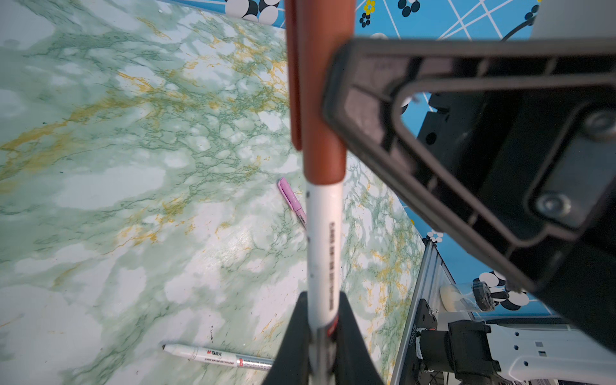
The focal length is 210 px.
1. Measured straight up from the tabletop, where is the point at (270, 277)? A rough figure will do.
0 mm
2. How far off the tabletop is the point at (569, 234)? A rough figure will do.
285 mm
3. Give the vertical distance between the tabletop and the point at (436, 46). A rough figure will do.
281 mm
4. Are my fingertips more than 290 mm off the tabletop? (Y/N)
N
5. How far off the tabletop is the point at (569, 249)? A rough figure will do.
284 mm
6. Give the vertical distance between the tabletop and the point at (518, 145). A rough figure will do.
285 mm
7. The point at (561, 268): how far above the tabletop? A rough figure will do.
281 mm
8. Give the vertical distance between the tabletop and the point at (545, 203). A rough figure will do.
284 mm
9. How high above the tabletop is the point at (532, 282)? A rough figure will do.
274 mm
